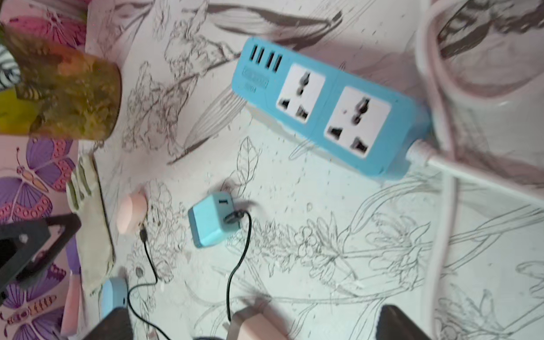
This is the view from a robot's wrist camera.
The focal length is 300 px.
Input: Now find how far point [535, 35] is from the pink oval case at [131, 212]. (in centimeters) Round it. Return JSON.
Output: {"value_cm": 43}
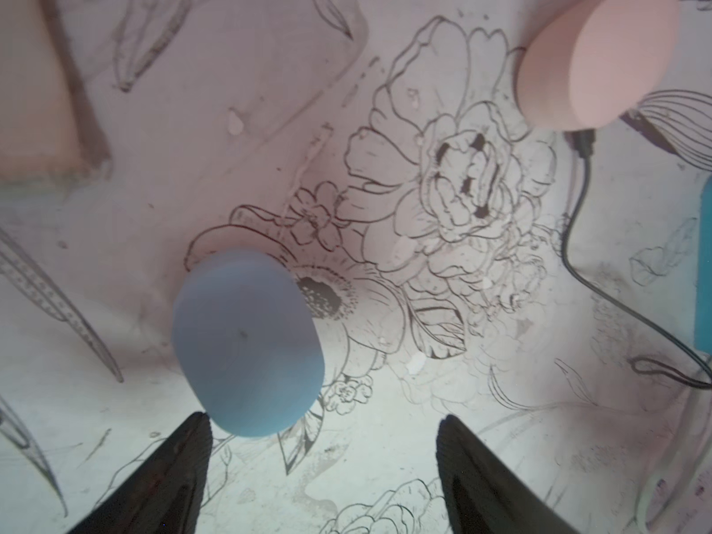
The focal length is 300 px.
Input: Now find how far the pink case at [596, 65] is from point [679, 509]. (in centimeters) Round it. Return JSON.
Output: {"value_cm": 54}
